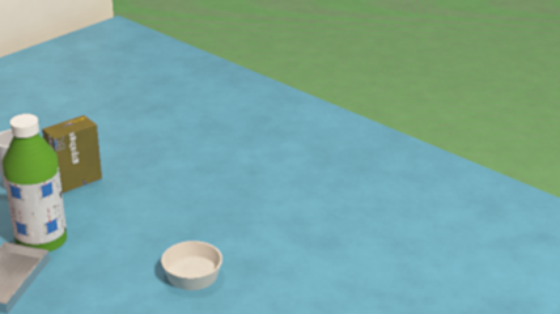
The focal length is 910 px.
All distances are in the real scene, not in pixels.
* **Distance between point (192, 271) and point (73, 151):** 24.9 cm
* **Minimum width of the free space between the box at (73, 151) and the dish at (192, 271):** 20.8 cm
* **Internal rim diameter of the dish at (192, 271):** 6.5 cm
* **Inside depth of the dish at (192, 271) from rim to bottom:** 1.8 cm
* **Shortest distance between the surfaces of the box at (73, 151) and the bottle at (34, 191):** 6.7 cm
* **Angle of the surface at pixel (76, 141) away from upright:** 0°
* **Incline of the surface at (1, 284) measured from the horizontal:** 0°
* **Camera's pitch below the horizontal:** 31°
